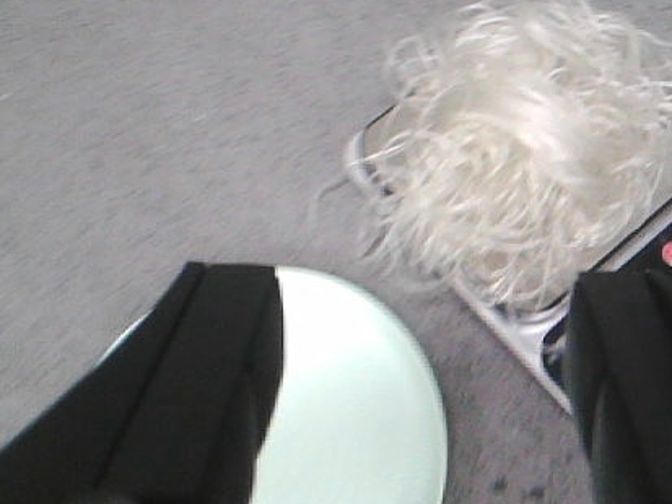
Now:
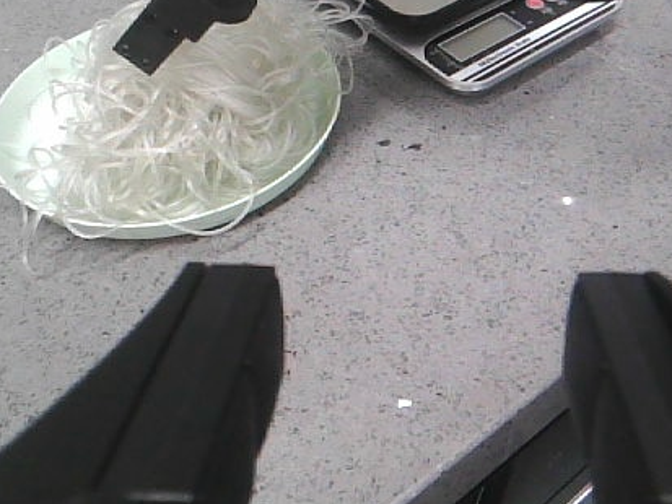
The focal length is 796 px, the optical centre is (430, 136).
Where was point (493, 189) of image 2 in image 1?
out of view
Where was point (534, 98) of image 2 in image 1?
out of view
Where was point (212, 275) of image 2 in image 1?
on the gripper
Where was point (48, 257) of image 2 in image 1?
out of view
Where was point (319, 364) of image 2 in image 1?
out of view
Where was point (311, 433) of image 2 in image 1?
out of view
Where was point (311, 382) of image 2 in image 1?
out of view
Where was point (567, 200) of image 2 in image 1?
out of view
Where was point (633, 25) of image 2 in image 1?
out of view
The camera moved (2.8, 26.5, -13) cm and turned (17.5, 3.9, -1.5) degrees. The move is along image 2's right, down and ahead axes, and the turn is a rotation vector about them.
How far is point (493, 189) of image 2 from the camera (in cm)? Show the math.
Match in image 1: out of view, so can't triangulate
Depth by eye ≈ 41.3 cm
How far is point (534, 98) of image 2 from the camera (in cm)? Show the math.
Match in image 1: out of view, so can't triangulate
Depth by eye ≈ 46.8 cm
